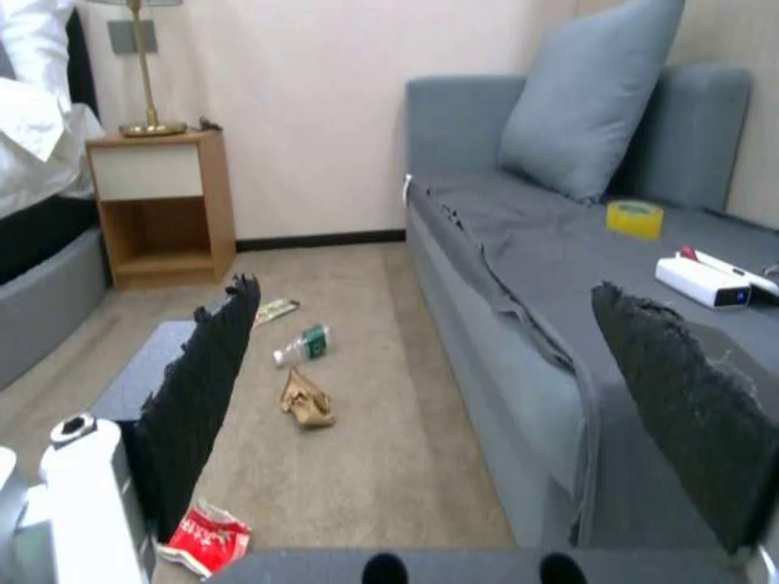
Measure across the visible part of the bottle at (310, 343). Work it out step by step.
True size ≈ 17.2 cm
Edge pixels: (274, 360), (331, 335)
Size in the image = √((331 − 274)² + (360 − 335)²) = 62 px
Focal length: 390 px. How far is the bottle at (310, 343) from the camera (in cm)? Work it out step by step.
Distance = focal length × true size ÷ size in the image = 390 × 17.2 ÷ 62 = 108.2 cm
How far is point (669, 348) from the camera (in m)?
0.08
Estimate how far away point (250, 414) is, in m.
0.97
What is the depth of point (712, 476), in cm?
7.4
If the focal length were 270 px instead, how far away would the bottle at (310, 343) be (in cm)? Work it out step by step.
Distance = focal length × true size ÷ size in the image = 270 × 17.2 ÷ 62 = 74.9 cm
